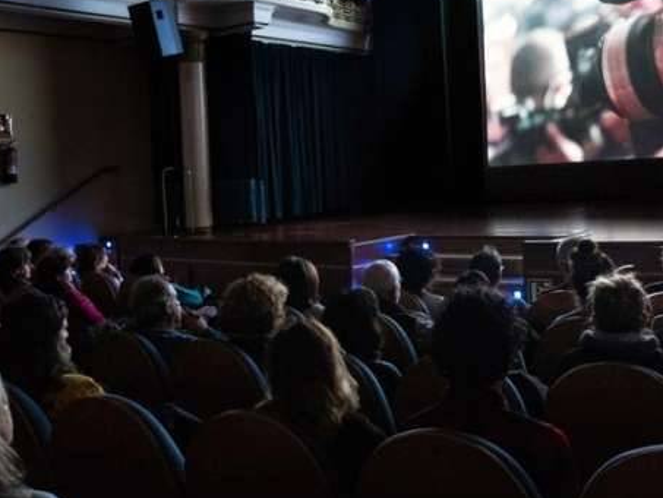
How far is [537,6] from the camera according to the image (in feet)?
37.1

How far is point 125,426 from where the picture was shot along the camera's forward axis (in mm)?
2285

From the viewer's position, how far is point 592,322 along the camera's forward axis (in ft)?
10.0

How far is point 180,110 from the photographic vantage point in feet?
39.2

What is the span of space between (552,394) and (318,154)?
11583 millimetres

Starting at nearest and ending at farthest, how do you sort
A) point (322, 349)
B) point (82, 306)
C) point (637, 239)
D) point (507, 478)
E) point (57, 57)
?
point (507, 478), point (322, 349), point (82, 306), point (637, 239), point (57, 57)

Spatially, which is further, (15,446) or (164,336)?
(164,336)

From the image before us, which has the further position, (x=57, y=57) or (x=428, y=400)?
(x=57, y=57)

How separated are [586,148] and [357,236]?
3650 mm

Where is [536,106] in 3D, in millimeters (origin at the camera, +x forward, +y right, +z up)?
(11484, 2640, 1841)

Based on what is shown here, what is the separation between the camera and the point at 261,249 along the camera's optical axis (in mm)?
9317

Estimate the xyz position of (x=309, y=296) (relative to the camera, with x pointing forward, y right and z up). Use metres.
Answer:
(4.21, -0.10, -0.22)

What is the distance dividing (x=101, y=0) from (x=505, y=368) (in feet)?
30.6

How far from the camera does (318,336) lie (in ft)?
7.46

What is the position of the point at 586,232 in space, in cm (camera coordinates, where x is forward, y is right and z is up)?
(756, 216, 14)

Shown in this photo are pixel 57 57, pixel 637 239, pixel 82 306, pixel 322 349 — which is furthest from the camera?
pixel 57 57

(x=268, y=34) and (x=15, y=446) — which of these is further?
(x=268, y=34)

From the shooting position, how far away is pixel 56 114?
11.5 metres

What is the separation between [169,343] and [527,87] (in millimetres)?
8911

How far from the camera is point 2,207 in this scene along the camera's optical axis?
1101cm

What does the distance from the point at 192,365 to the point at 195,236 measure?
25.0ft

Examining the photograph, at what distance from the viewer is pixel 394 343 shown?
3.67 meters

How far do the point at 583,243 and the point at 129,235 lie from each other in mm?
8218
